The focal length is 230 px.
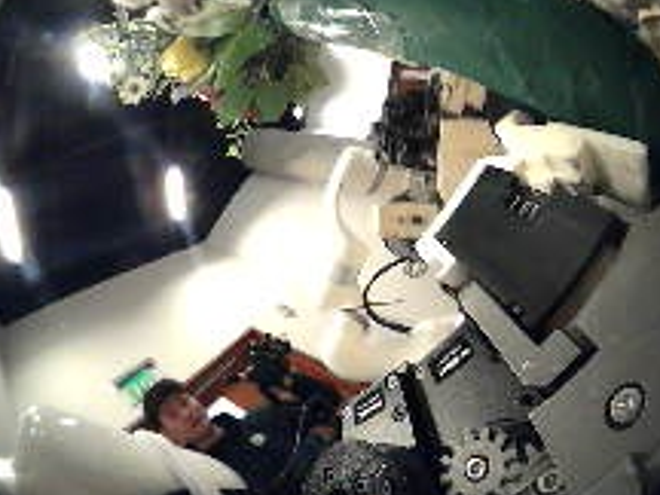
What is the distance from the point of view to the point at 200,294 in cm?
187.9

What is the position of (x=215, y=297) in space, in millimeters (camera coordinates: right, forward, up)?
(-989, 1875, -452)

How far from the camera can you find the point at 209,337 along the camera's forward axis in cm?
152.0

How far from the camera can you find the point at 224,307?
70.89 inches

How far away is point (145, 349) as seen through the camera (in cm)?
129.6

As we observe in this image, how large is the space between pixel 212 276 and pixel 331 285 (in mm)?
1971

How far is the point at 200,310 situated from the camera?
1.73 m

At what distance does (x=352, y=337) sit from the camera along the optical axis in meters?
0.48

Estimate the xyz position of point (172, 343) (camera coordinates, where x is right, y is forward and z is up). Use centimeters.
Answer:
(-111.5, 139.8, -71.2)

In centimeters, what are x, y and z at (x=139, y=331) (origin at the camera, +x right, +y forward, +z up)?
(-146.5, 141.6, -68.5)

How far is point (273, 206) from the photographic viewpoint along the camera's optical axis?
2.65 m

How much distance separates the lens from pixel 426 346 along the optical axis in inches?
17.85

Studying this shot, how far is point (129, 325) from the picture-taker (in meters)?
1.44
